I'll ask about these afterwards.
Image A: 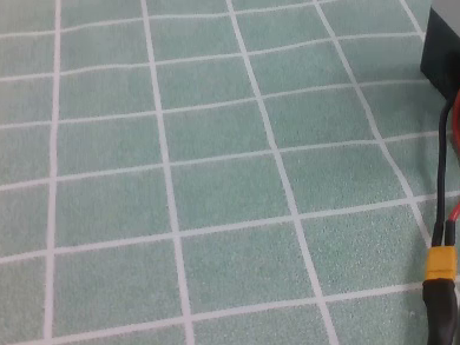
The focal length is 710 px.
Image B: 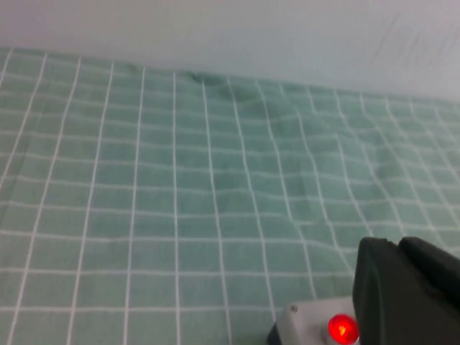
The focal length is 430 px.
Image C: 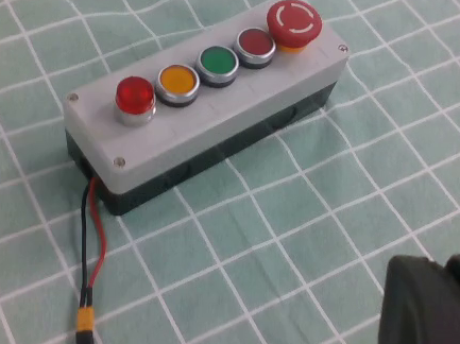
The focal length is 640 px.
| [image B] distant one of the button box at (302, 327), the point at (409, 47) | point at (409, 47) |
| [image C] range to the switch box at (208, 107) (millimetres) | 424 |
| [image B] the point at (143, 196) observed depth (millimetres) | 507 |
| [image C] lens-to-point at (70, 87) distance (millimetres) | 490 |
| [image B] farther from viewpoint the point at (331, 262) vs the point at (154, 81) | point at (154, 81) |
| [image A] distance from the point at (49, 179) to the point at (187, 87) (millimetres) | 83 |
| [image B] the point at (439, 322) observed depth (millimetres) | 72 |
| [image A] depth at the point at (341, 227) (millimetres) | 280 |
